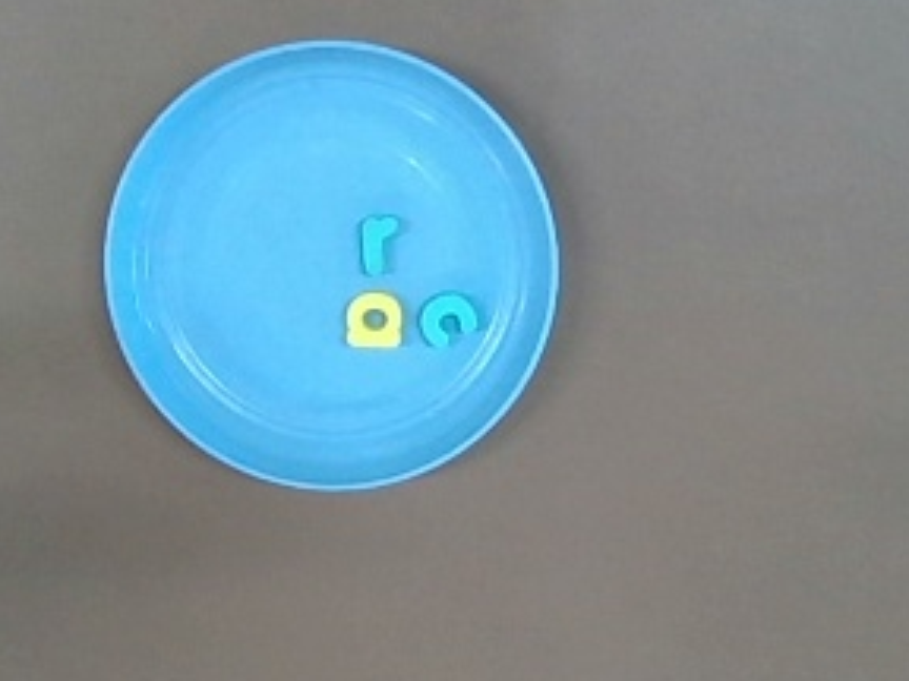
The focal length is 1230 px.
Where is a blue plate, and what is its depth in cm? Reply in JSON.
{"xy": [332, 260], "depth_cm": 54.9}
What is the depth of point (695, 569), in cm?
57.4
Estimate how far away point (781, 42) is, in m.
0.534
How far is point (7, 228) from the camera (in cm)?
55.5
